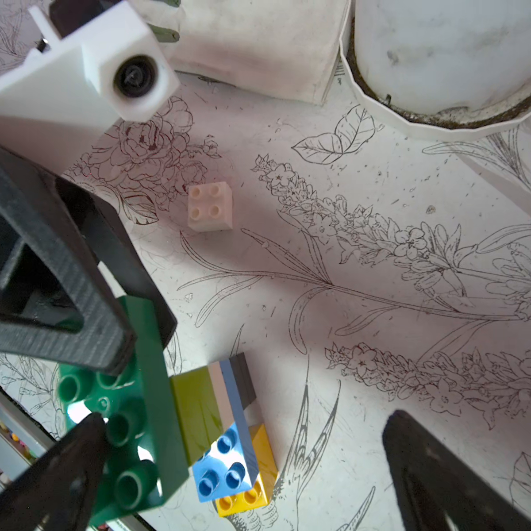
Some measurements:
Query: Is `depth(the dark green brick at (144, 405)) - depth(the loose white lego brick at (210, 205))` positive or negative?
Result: Negative.
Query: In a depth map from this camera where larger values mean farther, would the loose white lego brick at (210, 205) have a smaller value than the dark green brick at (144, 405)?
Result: No.
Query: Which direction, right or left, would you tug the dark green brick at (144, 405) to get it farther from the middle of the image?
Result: Left.
